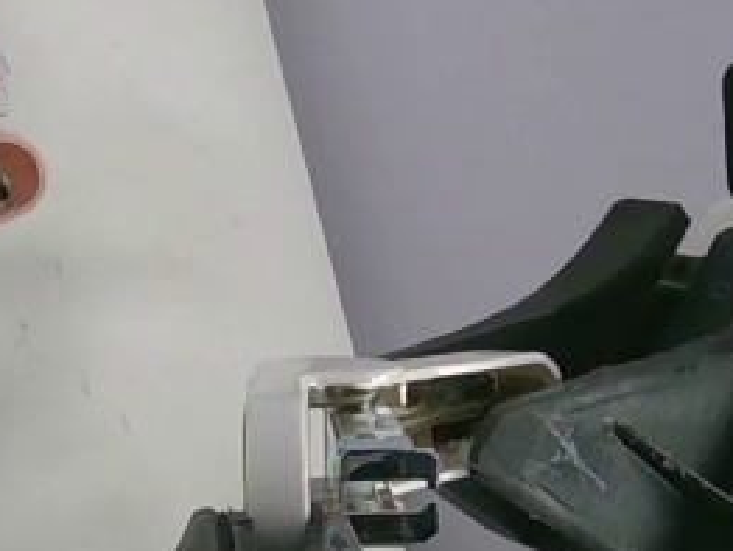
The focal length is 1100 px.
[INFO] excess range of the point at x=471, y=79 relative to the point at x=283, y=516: 0.69 m
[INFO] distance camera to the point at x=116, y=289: 0.47 m
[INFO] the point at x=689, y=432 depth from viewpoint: 0.23 m
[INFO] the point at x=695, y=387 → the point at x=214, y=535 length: 0.14 m
